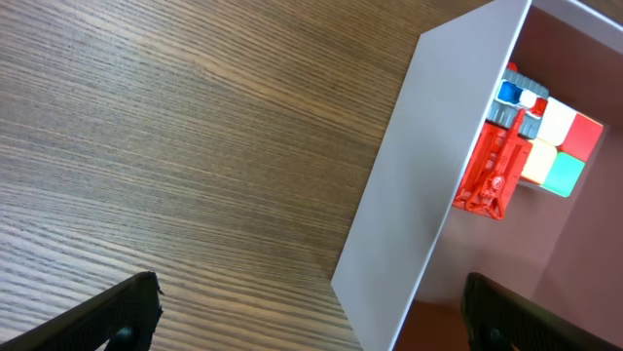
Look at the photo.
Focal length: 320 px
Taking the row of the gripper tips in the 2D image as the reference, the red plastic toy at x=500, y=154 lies above it.
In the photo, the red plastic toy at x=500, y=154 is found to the right of the gripper.
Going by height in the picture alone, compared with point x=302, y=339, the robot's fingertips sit higher.
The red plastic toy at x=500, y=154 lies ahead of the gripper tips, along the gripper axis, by 0.082 meters.
